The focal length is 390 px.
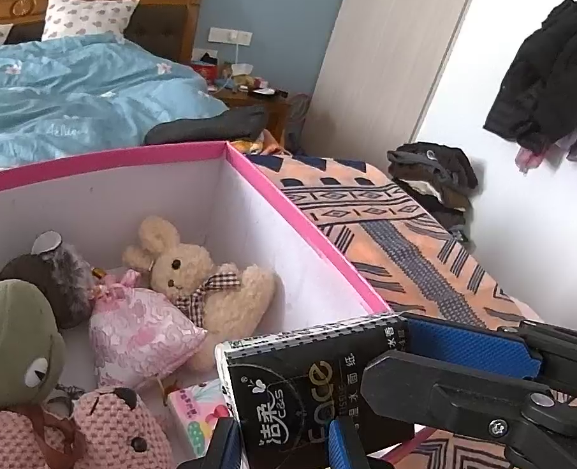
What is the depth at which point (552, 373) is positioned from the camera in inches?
4.69

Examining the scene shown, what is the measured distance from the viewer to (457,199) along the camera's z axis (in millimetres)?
1534

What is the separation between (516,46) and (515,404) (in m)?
1.717

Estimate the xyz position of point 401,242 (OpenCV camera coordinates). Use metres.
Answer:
(0.132, 0.007, 0.452)

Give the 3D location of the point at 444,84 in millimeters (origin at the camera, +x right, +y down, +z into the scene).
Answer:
(700, -727, 1631)

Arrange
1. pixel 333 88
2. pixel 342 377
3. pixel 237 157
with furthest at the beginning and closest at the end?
pixel 333 88 > pixel 237 157 > pixel 342 377

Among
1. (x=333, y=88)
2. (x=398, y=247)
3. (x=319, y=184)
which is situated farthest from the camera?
(x=333, y=88)

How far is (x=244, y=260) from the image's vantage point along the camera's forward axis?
11.03 inches

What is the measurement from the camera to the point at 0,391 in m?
0.133

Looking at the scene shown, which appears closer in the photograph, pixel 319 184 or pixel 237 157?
pixel 237 157

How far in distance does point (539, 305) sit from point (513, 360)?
59.30 inches

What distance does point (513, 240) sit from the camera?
141.0cm

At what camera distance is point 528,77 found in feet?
3.672

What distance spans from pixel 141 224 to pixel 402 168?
4.738 feet

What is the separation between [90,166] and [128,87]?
1190 millimetres

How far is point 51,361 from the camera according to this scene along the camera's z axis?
15.9 centimetres

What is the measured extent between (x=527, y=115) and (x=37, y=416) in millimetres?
1489

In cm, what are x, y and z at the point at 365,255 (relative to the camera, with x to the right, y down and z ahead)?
(8.0, 2.1, 40.8)

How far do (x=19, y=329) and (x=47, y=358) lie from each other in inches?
0.86

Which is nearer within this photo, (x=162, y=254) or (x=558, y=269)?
(x=162, y=254)

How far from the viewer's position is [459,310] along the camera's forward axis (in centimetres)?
37.9

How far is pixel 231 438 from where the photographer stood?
3.80 inches

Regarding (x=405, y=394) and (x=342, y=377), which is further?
(x=342, y=377)
